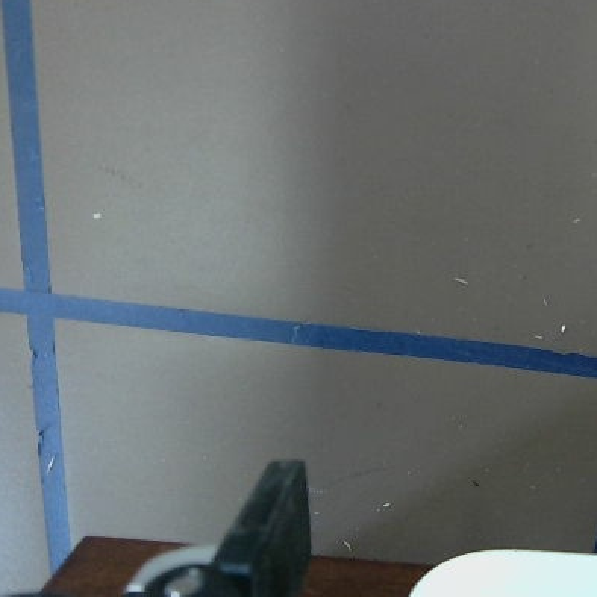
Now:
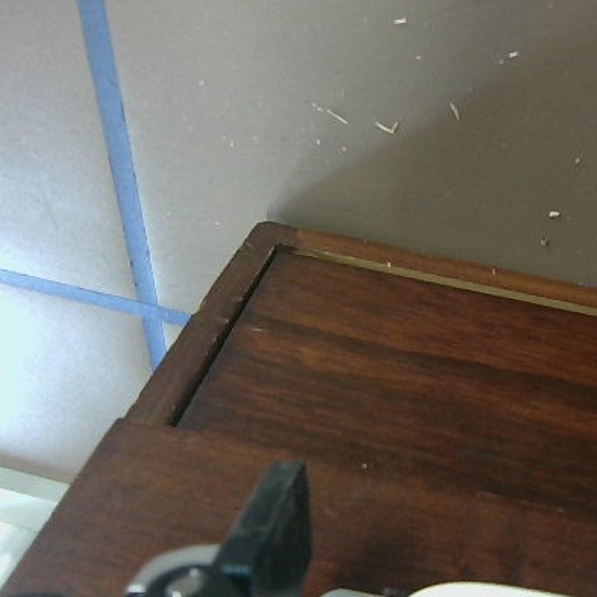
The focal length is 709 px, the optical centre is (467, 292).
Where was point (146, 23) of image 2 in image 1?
[99, 510]
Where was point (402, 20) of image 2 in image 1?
hidden
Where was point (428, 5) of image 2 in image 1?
[321, 481]
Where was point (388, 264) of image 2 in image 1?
out of view
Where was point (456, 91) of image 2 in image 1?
[347, 533]
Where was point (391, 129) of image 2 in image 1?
hidden
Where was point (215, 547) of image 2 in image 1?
on the gripper
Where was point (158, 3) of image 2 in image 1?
[111, 496]
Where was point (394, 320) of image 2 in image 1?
out of view
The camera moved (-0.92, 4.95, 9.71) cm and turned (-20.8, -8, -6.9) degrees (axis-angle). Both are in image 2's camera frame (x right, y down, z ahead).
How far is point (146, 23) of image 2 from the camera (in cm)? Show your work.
Same point in image 1: (99, 510)
Lens distortion: small
Corrected for the turn = (99, 510) rotated by (20.8, 8, 6.9) degrees = (220, 206)
Disparity in y = 206 - 23 = 183 px
Pixels from centre = 206 - 292 = -86 px
Depth = (focal length × move down - pixels from centre × move ahead) / disparity = (709 × 4.95 - (-86) × 9.71) / 183 = (3509.55 - (-835.06)) / 183 = 4344.61 / 183 = 23.7 cm
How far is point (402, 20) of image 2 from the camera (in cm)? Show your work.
Same point in image 1: hidden, so can't triangulate
Depth ≈ 22.0 cm
